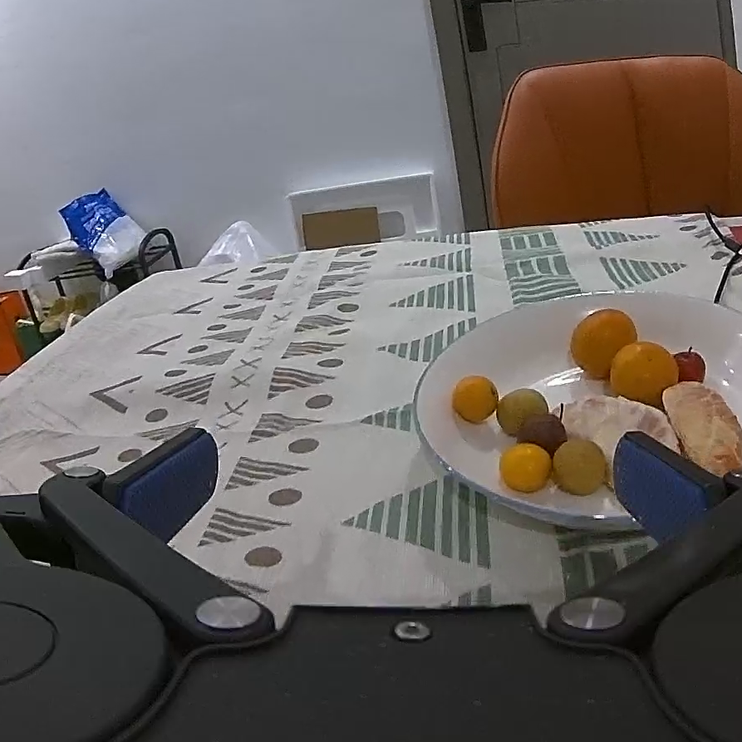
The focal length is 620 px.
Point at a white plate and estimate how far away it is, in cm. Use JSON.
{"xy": [521, 346], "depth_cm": 38.1}
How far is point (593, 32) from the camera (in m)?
1.639
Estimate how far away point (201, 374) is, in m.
0.450
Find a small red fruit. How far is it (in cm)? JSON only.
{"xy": [692, 369], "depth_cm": 32.6}
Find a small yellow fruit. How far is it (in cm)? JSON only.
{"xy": [526, 466], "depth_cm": 27.8}
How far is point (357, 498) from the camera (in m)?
0.309
